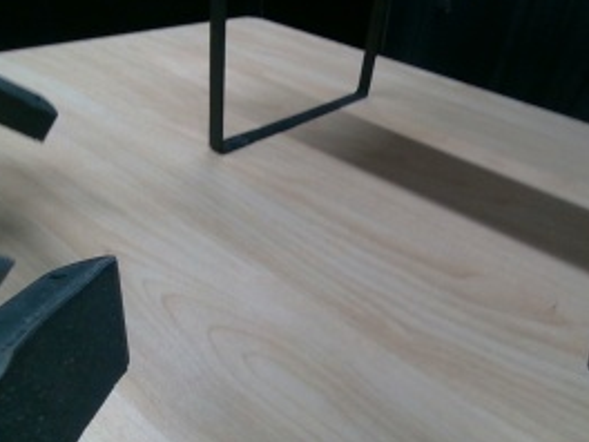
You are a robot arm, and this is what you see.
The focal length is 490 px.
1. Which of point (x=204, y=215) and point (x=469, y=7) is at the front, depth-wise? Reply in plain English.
It's point (x=204, y=215).
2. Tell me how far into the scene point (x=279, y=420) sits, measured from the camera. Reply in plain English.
Maybe 249 mm.
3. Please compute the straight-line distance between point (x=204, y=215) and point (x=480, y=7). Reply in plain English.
About 1975 mm apart.
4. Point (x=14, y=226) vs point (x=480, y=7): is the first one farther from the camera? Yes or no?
no
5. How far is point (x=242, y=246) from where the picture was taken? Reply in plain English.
Point (x=242, y=246) sits about 374 mm away.
